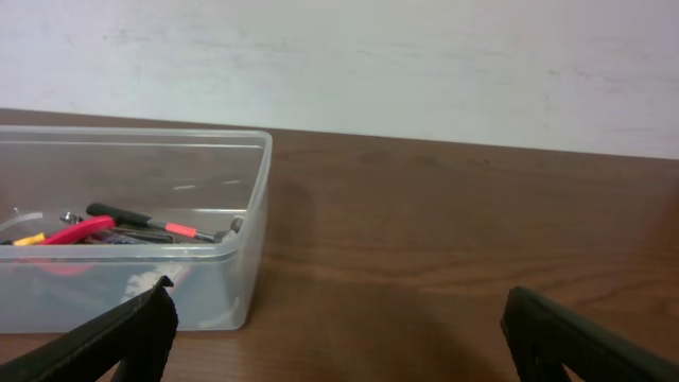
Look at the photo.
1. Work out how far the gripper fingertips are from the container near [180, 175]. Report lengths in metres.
about 0.328 meters
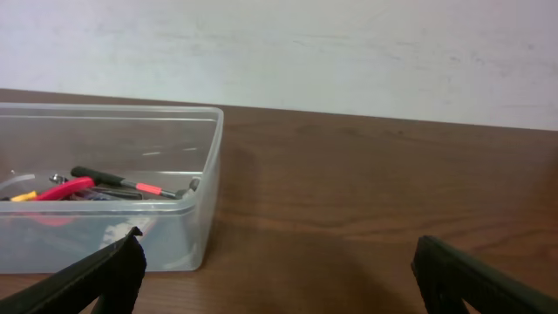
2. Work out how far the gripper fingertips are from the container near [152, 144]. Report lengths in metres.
about 0.326 meters
